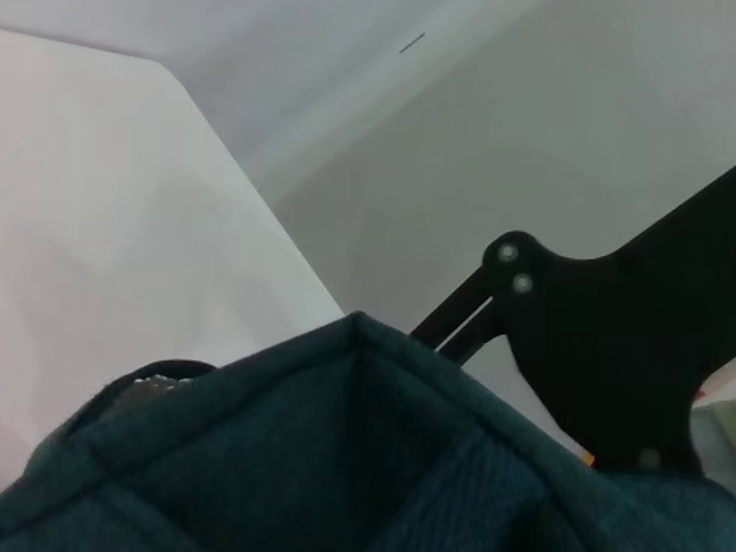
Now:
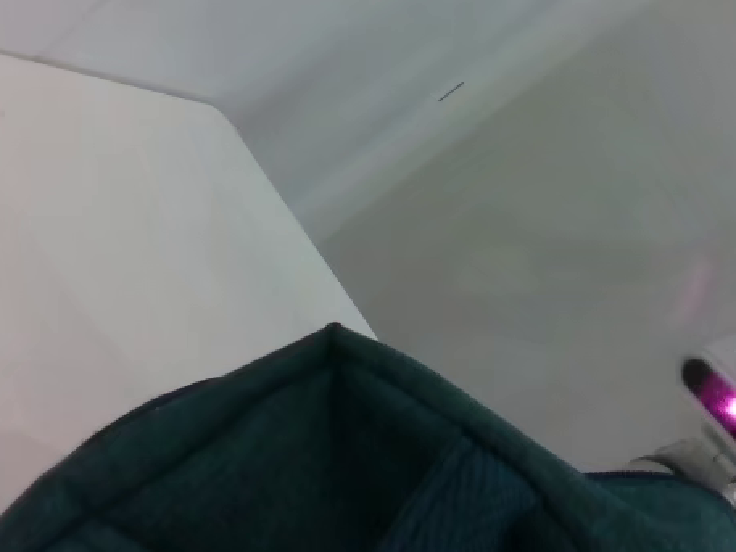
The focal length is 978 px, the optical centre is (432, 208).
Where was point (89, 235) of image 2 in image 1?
[21, 203]
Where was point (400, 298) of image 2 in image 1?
[365, 252]
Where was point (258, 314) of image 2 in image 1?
[206, 278]
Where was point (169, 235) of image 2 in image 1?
[110, 200]
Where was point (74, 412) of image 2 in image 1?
[3, 388]
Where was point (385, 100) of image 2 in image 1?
[342, 54]
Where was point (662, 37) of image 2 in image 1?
out of view
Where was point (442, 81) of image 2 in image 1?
[400, 33]
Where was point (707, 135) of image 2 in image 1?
[671, 85]
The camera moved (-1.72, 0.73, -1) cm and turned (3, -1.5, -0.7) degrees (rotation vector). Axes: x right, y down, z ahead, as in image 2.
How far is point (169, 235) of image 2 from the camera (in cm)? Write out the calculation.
Match in image 1: (110, 200)
Lens distortion: small
Without the rotation = (110, 200) rotated by (-3, 1.5, 0.7) degrees = (138, 247)
Shift in x = 138 - 169 = -31 px
Pixels from centre = 138 - 432 = -294 px
Depth = (focal length × move right - pixels from centre × move ahead) / shift = (978 × (-1.72) - (-294) × (-1)) / (-31) = (-1682.16 - 294) / (-31) = -1976.16 / (-31) = 63.7 cm
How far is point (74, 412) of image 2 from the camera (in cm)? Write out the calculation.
Match in image 1: (3, 388)
Lens distortion: small
Without the rotation = (3, 388) rotated by (-3, 1.5, 0.7) degrees = (26, 434)
Shift in x = 26 - 74 = -48 px
Pixels from centre = 26 - 432 = -406 px
Depth = (focal length × move right - pixels from centre × move ahead) / shift = (978 × (-1.72) - (-406) × (-1)) / (-48) = (-1682.16 - 406) / (-48) = -2088.16 / (-48) = 43.5 cm
